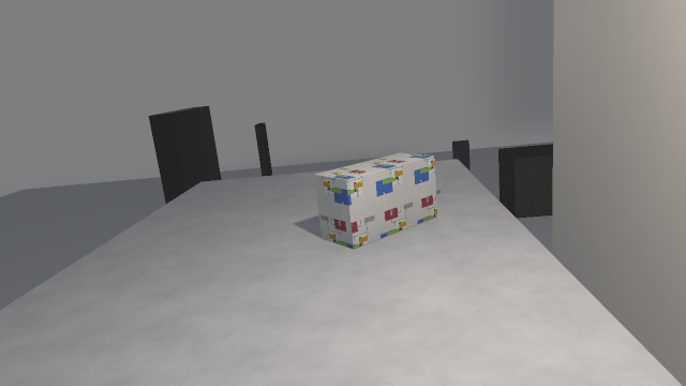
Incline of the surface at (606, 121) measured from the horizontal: 90°
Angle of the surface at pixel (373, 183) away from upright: 0°
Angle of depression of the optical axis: 14°
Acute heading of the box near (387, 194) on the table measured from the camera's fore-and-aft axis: 53°
